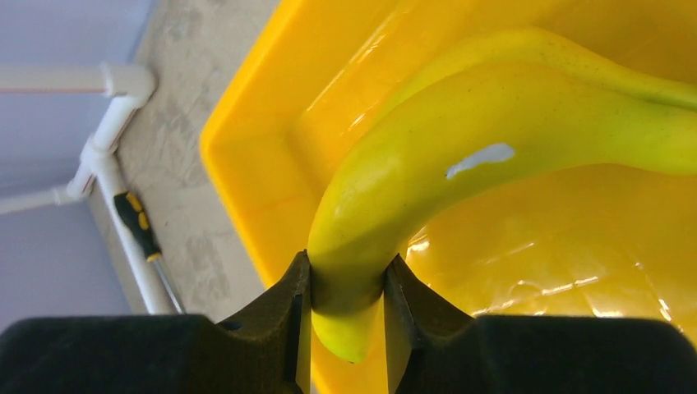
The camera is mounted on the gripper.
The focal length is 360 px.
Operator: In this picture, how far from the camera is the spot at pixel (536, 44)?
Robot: It's 9.9 cm away.
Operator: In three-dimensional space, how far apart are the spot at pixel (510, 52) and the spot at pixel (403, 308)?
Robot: About 7.6 cm apart.
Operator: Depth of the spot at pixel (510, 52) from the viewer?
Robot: Looks like 10.0 cm.
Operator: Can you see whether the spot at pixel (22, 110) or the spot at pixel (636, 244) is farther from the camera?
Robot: I think the spot at pixel (22, 110).
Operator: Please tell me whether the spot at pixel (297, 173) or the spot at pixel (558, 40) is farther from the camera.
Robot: That's the spot at pixel (297, 173).
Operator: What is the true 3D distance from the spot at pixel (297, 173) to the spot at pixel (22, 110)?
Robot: Approximately 43.9 cm.
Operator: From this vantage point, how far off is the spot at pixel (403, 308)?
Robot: The spot at pixel (403, 308) sits about 8.6 cm away.
